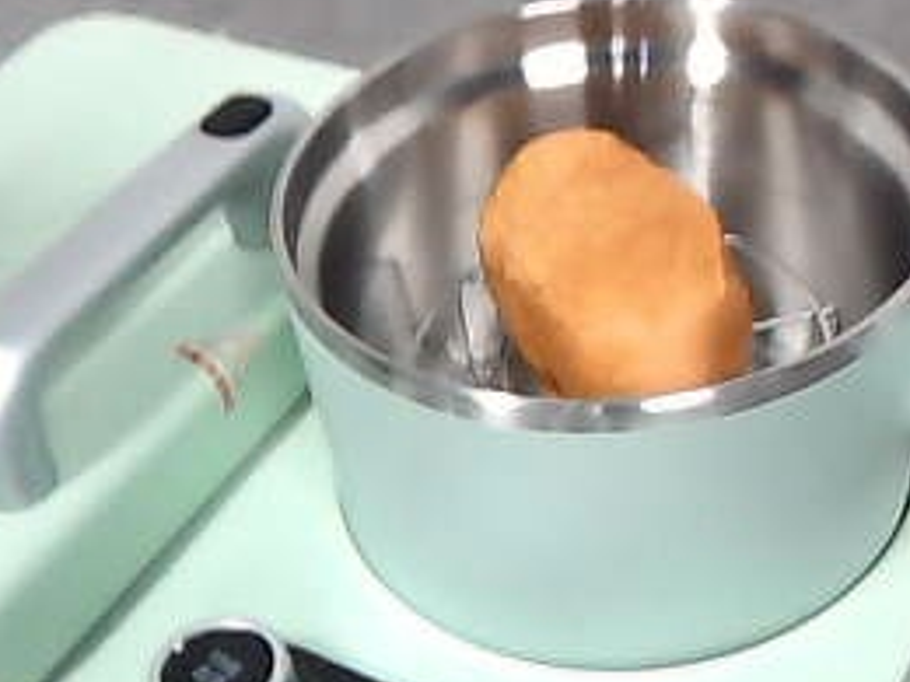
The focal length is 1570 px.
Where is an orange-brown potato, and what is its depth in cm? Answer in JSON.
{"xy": [624, 299], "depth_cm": 34.8}
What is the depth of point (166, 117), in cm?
49.3
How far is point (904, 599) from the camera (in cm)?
38.2
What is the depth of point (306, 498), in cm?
42.2
